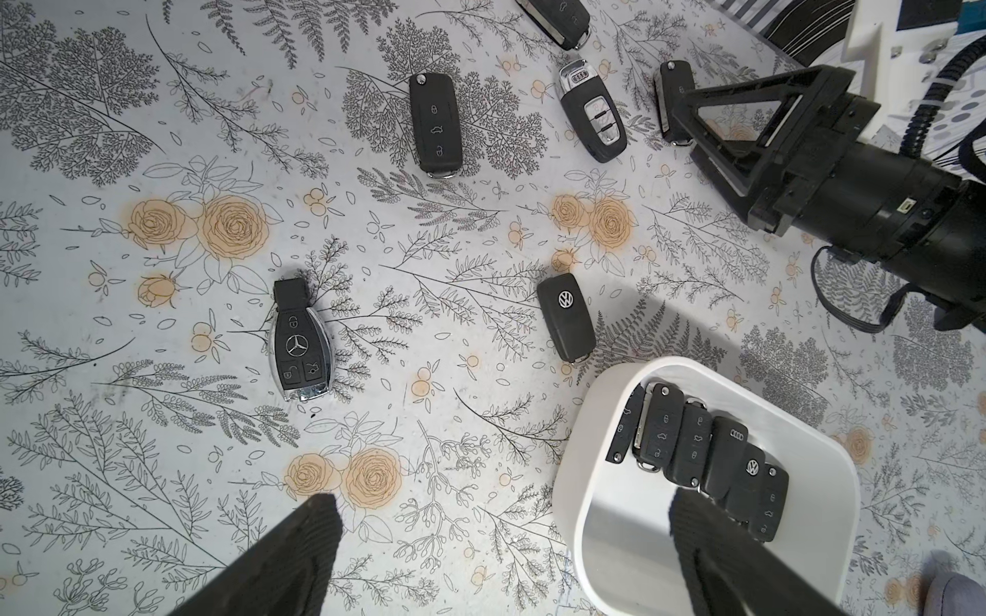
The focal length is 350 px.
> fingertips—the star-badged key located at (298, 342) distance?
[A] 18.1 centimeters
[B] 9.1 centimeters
[A] 18.1 centimeters
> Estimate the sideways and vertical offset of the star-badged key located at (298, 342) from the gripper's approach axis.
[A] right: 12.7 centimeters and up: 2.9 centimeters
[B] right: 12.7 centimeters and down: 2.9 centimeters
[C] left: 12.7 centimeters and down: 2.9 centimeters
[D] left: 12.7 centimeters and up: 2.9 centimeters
[C] left: 12.7 centimeters and down: 2.9 centimeters
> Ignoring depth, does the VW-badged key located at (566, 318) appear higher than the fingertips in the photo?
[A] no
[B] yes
[B] yes
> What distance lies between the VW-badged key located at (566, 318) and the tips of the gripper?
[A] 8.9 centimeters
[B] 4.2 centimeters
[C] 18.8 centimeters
[C] 18.8 centimeters
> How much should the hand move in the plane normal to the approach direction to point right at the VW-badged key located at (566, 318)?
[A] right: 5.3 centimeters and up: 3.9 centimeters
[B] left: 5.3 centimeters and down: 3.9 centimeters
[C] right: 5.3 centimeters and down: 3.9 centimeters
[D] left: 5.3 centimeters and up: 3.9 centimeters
[C] right: 5.3 centimeters and down: 3.9 centimeters
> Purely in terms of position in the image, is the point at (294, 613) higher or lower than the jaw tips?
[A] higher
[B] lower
[B] lower
